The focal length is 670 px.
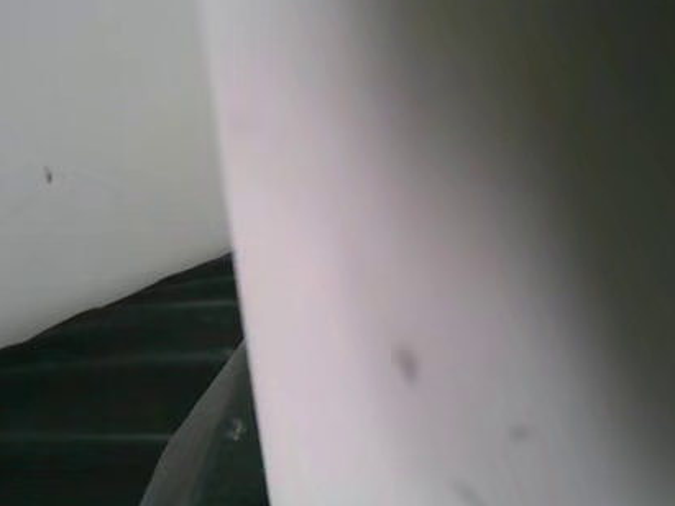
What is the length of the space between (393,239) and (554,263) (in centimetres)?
1.2

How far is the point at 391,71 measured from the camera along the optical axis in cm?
4.5

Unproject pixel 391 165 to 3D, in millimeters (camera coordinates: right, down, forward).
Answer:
(4, -6, 47)

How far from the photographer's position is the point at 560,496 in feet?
0.173

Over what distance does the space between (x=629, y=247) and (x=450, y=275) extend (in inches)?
0.51

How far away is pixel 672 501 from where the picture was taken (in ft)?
0.175

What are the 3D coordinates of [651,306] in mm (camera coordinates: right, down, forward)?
(23, 4, 47)

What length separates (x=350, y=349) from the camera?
54mm

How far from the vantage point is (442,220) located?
47 millimetres

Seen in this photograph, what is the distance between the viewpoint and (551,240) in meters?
0.046

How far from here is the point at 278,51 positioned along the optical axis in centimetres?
4.9

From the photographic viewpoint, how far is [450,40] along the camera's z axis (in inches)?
1.69

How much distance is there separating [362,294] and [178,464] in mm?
31

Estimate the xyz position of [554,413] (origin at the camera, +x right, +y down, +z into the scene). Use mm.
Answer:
(17, 12, 50)

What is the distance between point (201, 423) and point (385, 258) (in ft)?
0.116

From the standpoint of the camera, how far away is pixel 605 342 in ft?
0.158
